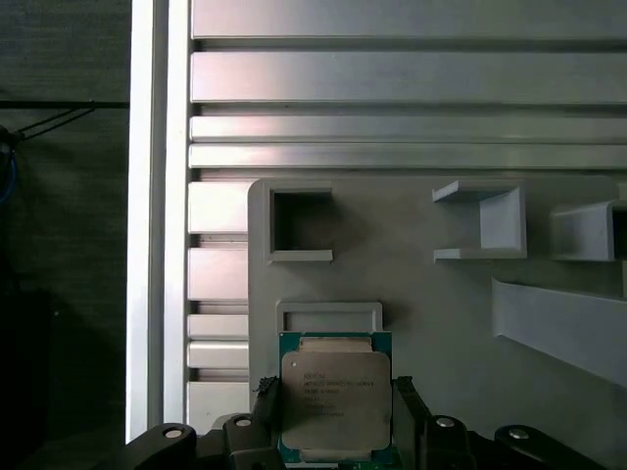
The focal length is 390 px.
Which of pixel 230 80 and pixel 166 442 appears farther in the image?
pixel 230 80

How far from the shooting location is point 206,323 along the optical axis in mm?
232

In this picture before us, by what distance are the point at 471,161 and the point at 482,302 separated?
0.084 m

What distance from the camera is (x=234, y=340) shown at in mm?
232

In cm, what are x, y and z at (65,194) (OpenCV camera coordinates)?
(-69.2, -12.6, 108.2)

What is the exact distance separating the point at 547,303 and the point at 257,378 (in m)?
0.155

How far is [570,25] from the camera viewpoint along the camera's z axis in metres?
0.234

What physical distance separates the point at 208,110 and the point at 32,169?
3.676 ft

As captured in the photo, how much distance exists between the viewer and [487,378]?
22.2 centimetres

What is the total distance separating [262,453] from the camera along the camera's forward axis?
0.300ft

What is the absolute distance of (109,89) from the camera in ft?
3.611

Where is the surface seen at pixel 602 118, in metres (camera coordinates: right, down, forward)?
(0.175, -0.073, 0.232)

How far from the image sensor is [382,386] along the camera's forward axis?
151 mm

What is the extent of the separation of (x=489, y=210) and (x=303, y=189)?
10.5 cm

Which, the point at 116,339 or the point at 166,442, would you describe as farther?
the point at 116,339

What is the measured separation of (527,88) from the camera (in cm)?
23.3
